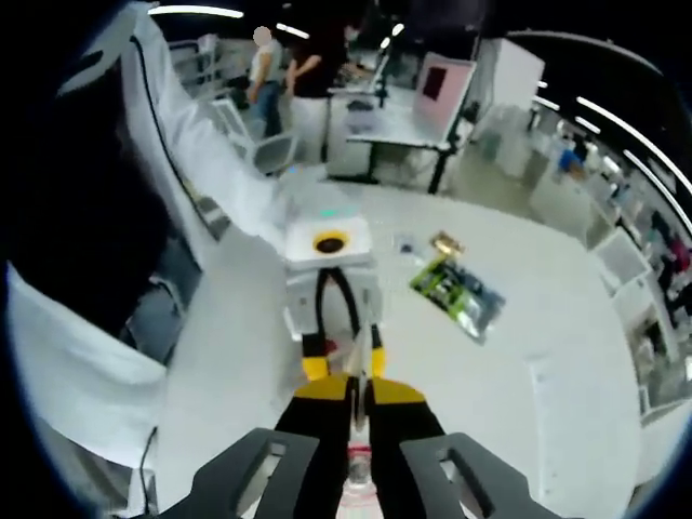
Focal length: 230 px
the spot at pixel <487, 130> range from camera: 2994 mm
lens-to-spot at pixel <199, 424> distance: 186 mm
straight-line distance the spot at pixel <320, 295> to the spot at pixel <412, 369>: 169 mm
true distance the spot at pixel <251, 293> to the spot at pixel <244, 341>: 77 mm
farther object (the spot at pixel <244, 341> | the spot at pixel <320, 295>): The spot at pixel <244, 341>
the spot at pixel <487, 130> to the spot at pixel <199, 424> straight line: 4537 mm
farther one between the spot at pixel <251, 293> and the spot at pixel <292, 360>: The spot at pixel <251, 293>
